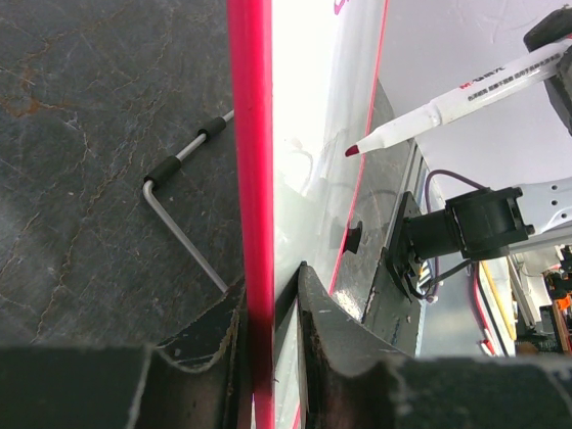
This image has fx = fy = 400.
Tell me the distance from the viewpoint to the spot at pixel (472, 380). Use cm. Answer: 3.2
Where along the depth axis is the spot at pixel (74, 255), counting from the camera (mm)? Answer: 186
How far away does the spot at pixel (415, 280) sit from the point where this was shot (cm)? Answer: 54.3
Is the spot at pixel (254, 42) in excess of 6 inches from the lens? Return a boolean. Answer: false
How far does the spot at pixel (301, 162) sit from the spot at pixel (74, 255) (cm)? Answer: 12.6
